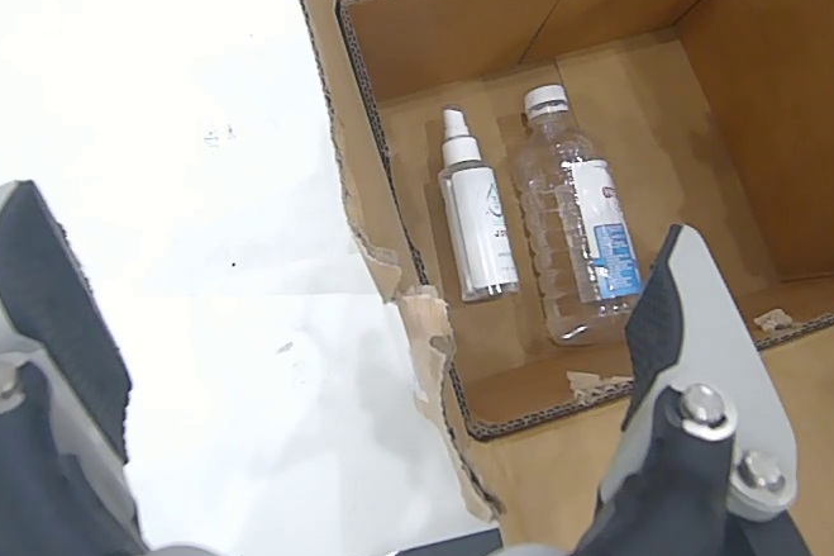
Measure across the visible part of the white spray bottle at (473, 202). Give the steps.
Physical span ≈ 13.8 cm
Endpoints: (455, 109), (492, 297)
Span in the image = √((492 − 455)² + (297 − 109)²) = 192 px
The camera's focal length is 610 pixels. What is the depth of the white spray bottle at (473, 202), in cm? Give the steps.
Distance from the camera = focal length × physical span / span in the image = 610 × 13.8 / 192 = 43.8 cm
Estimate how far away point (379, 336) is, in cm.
43.8
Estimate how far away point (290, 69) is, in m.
0.479
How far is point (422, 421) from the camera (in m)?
0.427
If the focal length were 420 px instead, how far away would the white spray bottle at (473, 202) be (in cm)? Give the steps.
Distance from the camera = focal length × physical span / span in the image = 420 × 13.8 / 192 = 30.2 cm
